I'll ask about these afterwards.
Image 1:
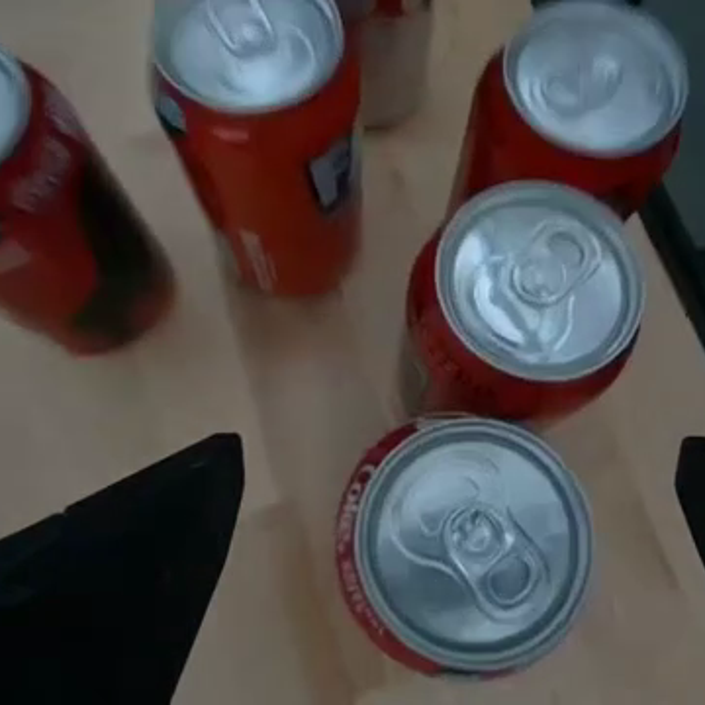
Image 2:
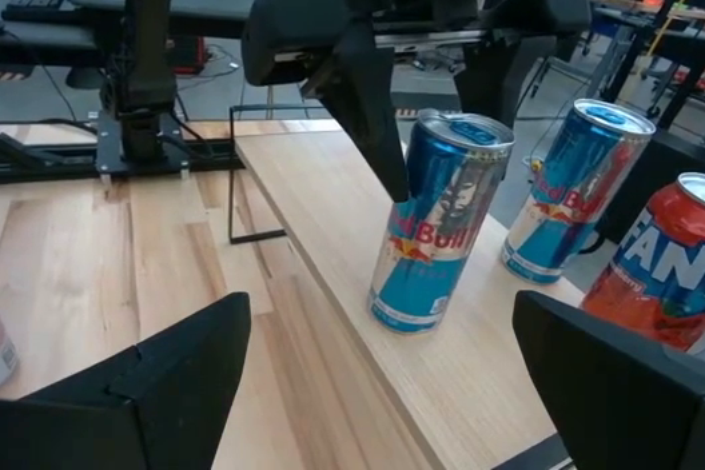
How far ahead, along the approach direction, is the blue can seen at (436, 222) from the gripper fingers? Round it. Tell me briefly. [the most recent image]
5 inches ahead.
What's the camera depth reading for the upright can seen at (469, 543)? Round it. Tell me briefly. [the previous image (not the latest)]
6 inches or so.
